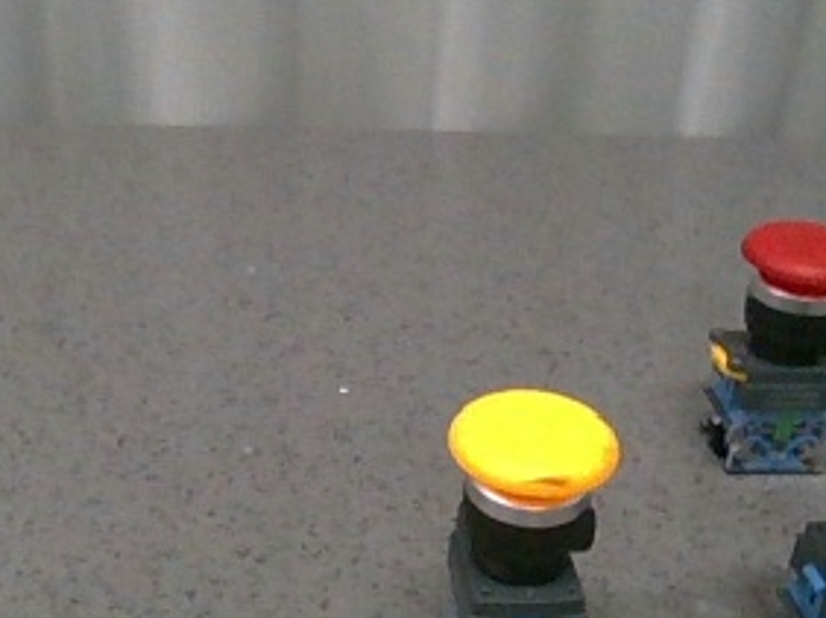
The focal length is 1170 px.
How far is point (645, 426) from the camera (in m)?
0.41
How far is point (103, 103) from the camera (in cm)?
69.7
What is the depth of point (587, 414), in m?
0.28
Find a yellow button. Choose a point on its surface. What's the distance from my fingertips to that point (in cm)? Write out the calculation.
Where the fingertips would meet: at (403, 597), depth ~ 10.2 cm
Yellow button: at (540, 449), depth ~ 26.6 cm
Ahead = object depth - fingertip depth = 26.6 - 10.2 = 16.4 cm
Right of the fingertips ~ 4.5 cm
Down from the fingertips ~ 0.1 cm
Straight-line distance = sqrt(ahead**2 + right**2 + down**2) = sqrt(16.4**2 + 4.5**2 + 0.1**2) = 17.0 cm
